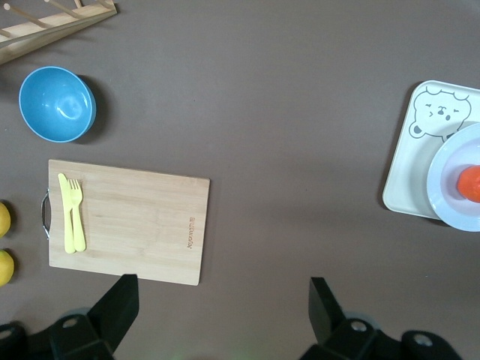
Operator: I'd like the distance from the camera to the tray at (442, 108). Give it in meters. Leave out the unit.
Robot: 0.569
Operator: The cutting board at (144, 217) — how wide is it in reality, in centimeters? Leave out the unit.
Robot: 32.6
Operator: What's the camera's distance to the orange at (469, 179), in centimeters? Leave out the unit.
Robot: 56.3
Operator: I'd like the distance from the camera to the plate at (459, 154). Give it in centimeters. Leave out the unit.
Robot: 58.6
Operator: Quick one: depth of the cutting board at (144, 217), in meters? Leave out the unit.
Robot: 0.607
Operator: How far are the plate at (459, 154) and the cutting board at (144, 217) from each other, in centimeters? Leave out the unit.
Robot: 66.0
